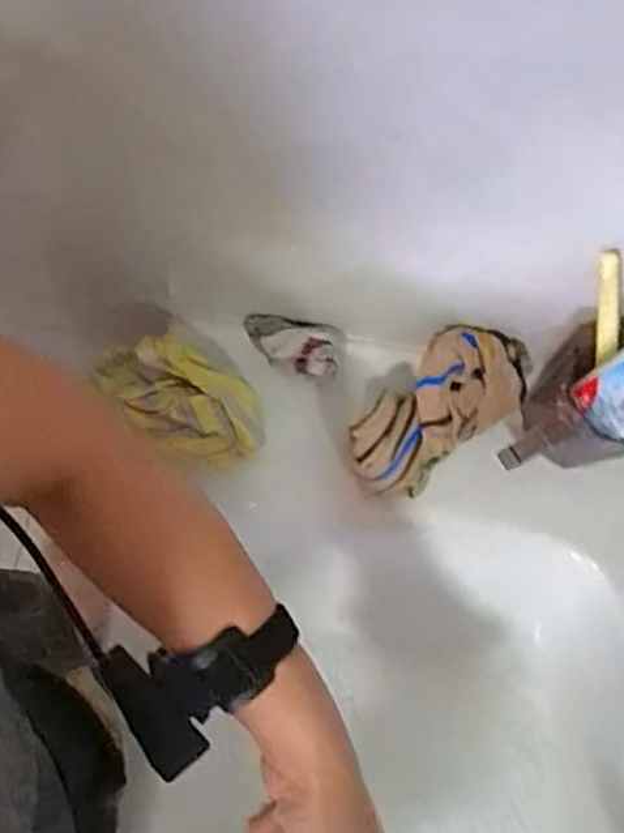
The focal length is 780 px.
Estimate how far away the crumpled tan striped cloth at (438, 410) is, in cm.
53.8
